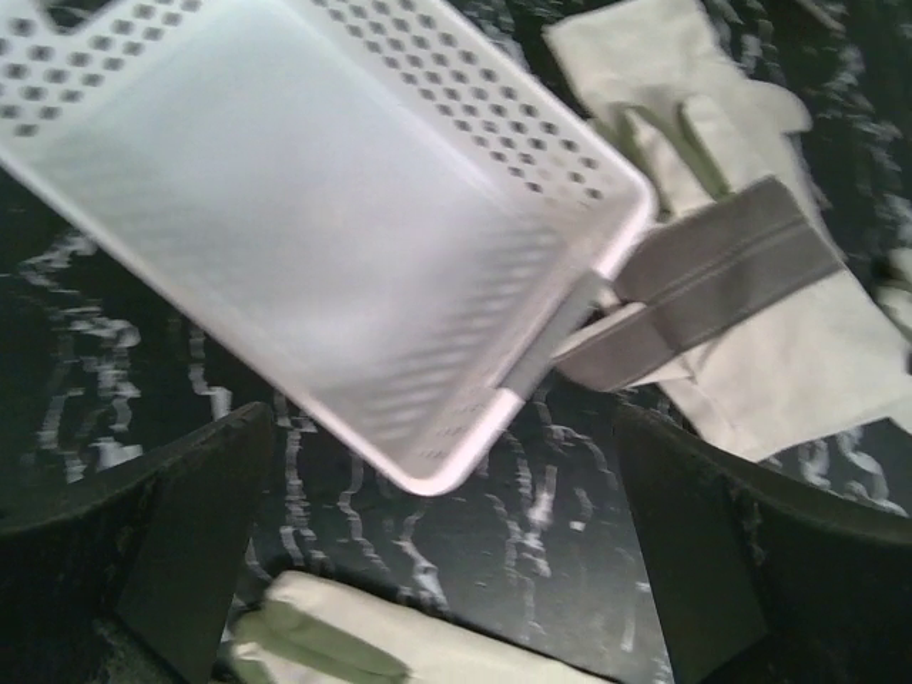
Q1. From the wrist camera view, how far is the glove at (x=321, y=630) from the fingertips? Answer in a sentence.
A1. The distance separating the glove at (x=321, y=630) from the fingertips is 7.5 inches.

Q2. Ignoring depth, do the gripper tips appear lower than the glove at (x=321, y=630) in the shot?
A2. No.

